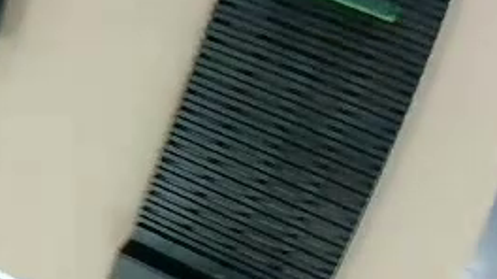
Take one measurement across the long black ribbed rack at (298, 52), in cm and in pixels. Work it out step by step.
Real size: about 17.4 cm
Edges: (210, 21), (412, 92)
Size in the image = sqrt((412 - 210)^2 + (92 - 21)^2) = 214 px
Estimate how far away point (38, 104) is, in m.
0.633
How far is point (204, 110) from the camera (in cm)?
55.9
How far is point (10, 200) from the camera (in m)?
0.660
